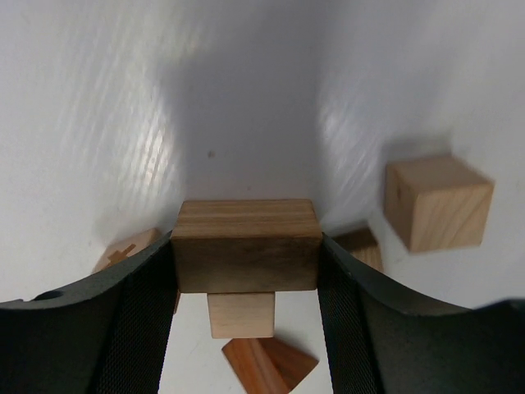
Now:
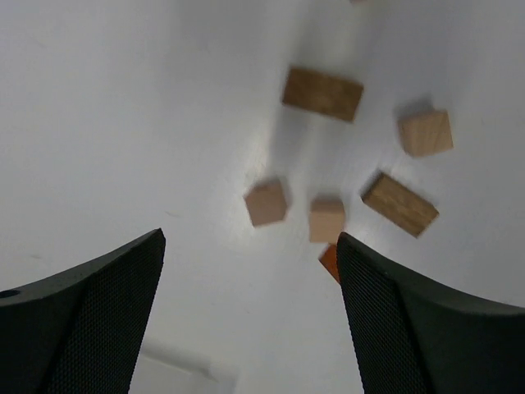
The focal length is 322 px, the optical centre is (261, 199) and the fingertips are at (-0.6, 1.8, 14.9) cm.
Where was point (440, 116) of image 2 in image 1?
[482, 189]
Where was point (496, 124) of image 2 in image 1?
out of view
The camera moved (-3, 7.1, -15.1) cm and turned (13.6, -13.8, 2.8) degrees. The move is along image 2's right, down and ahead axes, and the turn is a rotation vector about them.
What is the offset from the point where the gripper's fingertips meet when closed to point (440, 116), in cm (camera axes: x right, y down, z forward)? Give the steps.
Same point in image 1: (482, 189)
Lens distortion: small
Corrected for the turn = (482, 189) rotated by (-13.6, 13.8, -2.8) degrees = (630, 258)
Disparity in x = 630 - 440 = 190 px
Pixels from centre = 630 - 261 = 369 px
Depth = (focal length · move right - pixels from centre · move ahead) / disparity = (322 · (-3) - 369 · (-15.1)) / 190 = (-966 - (-5571.9)) / 190 = 4605.9 / 190 = 24.2 cm
Right of the camera ≈ 13.6 cm
Down from the camera ≈ -6.3 cm
From the fingertips = (right, down, depth) - fingertips = (13.6, -6.3, 24.2) - (-0.6, 1.8, 14.9) = (14.2, -8.1, 9.3) cm
Between the fingers? no
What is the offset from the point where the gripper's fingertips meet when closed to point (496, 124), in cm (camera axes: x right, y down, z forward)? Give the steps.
Same point in image 1: out of view, so can't triangulate
Depth by eye ≈ 25.9 cm
Right of the camera ≈ 19.2 cm
Down from the camera ≈ -6.1 cm
From the fingertips = (right, down, depth) - fingertips = (19.2, -6.1, 25.9) - (-0.6, 1.8, 14.9) = (19.8, -7.9, 11.0) cm
Between the fingers? no
